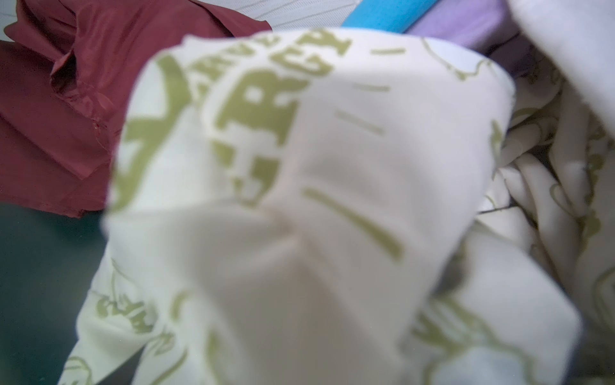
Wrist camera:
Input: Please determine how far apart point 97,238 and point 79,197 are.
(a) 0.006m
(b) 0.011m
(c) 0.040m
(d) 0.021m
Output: c
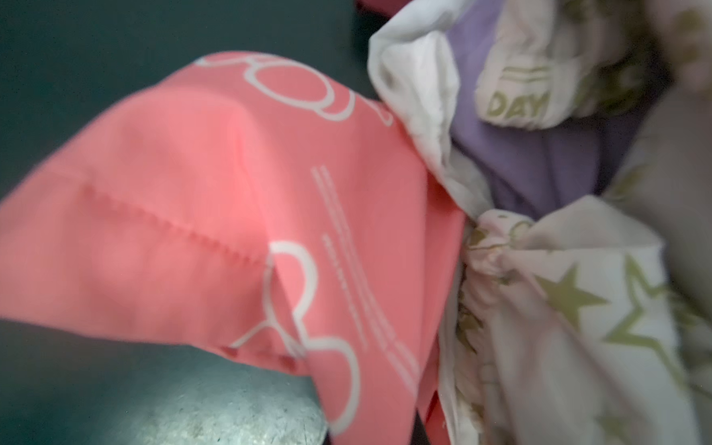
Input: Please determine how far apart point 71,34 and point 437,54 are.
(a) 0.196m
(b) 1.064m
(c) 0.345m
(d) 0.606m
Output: a
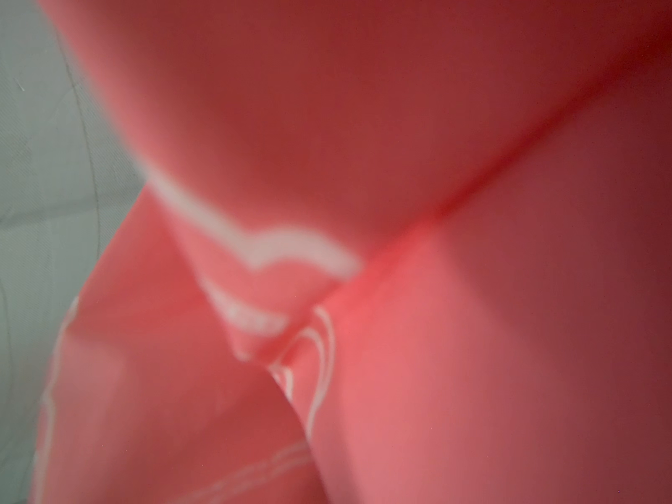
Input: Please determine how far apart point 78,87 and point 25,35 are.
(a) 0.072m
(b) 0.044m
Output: b
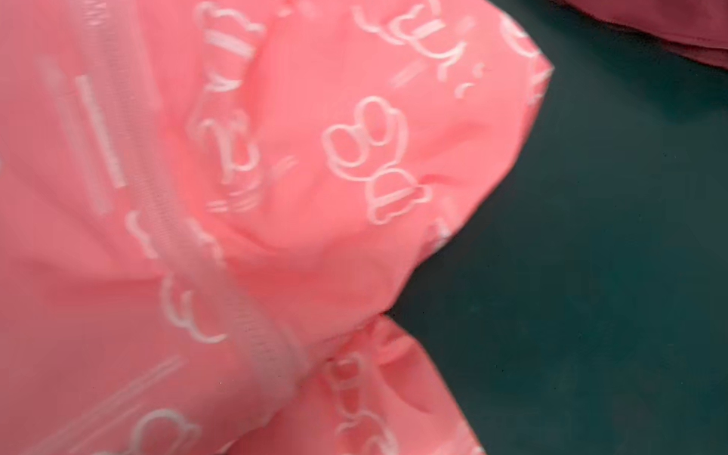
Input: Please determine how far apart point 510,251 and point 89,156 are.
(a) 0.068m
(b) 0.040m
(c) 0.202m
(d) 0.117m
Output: c
